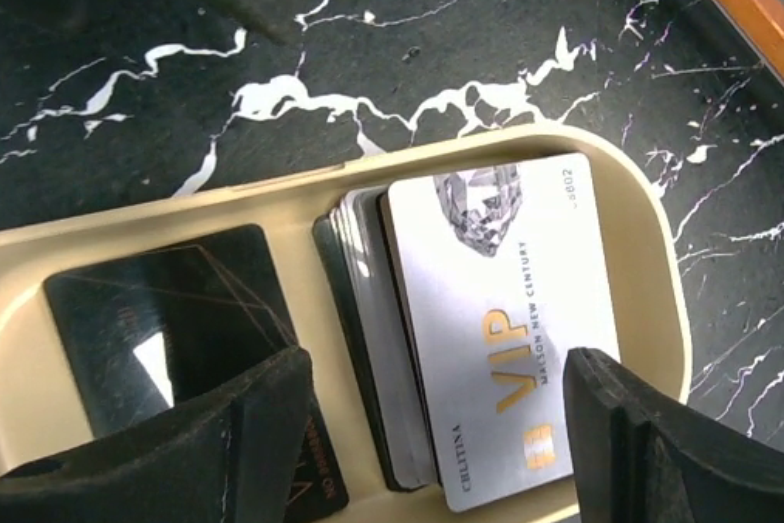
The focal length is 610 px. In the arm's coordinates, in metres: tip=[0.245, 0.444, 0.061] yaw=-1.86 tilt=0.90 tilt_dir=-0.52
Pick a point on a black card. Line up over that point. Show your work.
Black card: at (156, 325)
Spot straight below the gripper: (434, 356)
Offset right in the image ≈ -0.068 m
Offset up in the image ≈ 0.007 m
Image right, in the arm's axes = (cos(yaw), sin(yaw)) = (cos(-1.86), sin(-1.86)) = (-0.285, -0.958)
Image up, in the arm's axes = (-sin(yaw), cos(yaw)) = (0.958, -0.285)
Move = offset right × image right + offset up × image up = -0.068 × (-0.285, -0.958) + 0.007 × (0.958, -0.285) = (0.026, 0.063) m
Goal = tip + move = (0.245, 0.444) + (0.026, 0.063) = (0.271, 0.507) m
Distance to move = √(0.026² + 0.063²) = 0.068 m
Lined up before the move (within 0.02 m)? 0.068 ≥ 0.02, so no
